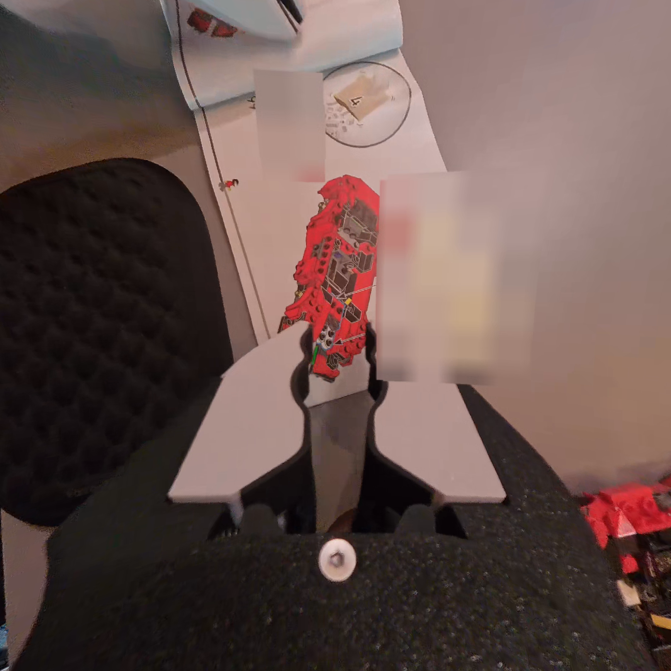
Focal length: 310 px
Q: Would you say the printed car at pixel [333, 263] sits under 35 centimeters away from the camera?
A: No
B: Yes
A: B: Yes
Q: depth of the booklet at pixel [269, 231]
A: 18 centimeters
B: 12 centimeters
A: A: 18 centimeters
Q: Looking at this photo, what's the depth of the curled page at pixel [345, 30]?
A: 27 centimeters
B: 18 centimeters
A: B: 18 centimeters
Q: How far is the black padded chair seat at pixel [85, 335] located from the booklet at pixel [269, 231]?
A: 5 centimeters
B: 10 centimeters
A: B: 10 centimeters
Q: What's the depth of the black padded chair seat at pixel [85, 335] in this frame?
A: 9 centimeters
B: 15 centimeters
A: B: 15 centimeters
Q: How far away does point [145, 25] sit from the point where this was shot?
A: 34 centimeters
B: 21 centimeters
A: B: 21 centimeters
